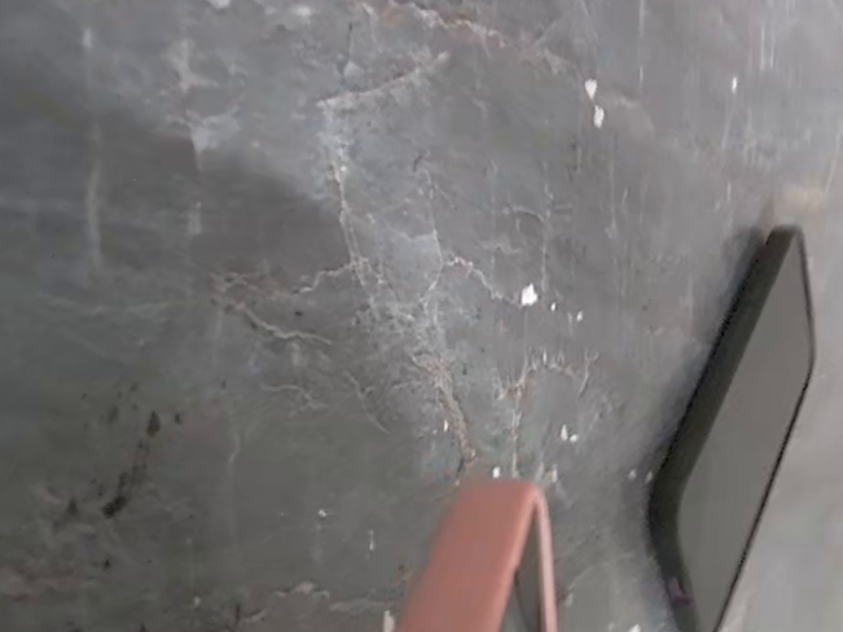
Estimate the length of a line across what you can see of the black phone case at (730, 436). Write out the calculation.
Actual size ≈ 15.1 cm
Opposite edges: (671, 608), (801, 234)
Apparent size = √((801 - 671)² + (608 - 234)²) = 396 px
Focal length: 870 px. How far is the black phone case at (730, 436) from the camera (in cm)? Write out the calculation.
Depth = focal length × actual size / apparent size = 870 × 15.1 / 396 = 33.2 cm
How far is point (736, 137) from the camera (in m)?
0.306
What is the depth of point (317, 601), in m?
0.146
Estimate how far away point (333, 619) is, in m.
0.149
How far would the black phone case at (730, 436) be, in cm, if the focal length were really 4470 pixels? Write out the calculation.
Depth = focal length × actual size / apparent size = 4470 × 15.1 / 396 = 170.4 cm
